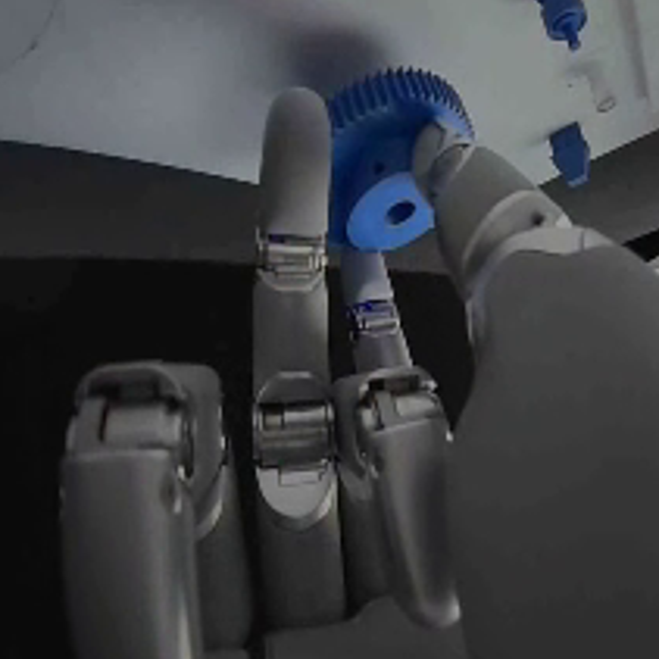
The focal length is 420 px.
Not the pixel distance, the real one: how far is the spot at [195, 173] from the spot at [507, 123]? Answer in cm. A rough figure will do. Reply in plain English.
The Euclidean distance from the spot at [195, 173] to the spot at [507, 123] measures 15 centimetres.

What distance separates the spot at [498, 76] from the spot at [538, 163]? Answer in cm. A rough figure will do. Reply in plain English.
Measured point to point, the spot at [498, 76] and the spot at [538, 163] are 10 centimetres apart.

Are the camera and the spot at [195, 173] more than 10 centimetres apart?
Yep.

